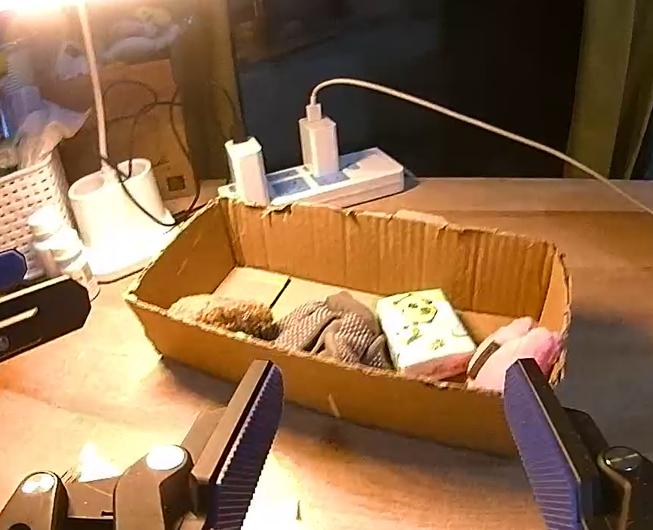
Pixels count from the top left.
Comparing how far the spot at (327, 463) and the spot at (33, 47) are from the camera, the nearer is the spot at (327, 463).
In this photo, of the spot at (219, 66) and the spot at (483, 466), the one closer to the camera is the spot at (483, 466).
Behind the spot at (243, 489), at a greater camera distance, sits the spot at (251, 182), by 33.6 cm.
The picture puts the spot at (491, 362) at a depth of 22.5 cm.
